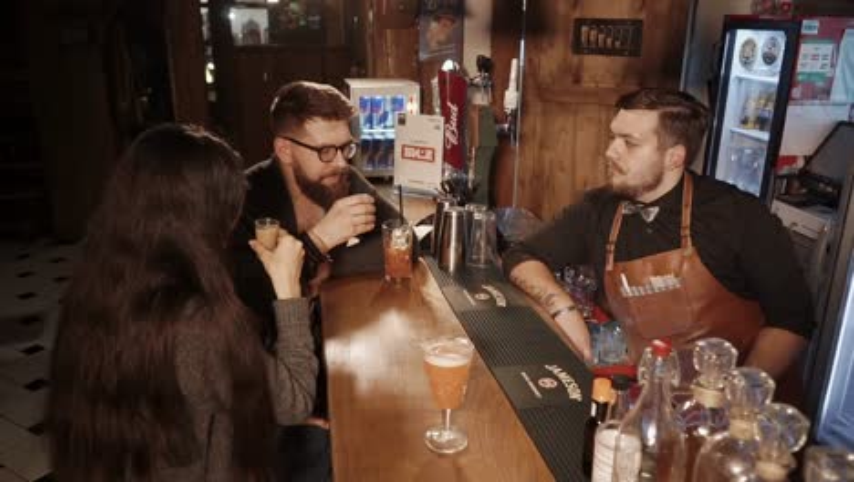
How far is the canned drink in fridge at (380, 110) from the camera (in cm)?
381.4
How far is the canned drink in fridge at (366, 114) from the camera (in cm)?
379.4
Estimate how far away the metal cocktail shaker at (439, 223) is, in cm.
240.9
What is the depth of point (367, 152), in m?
3.893
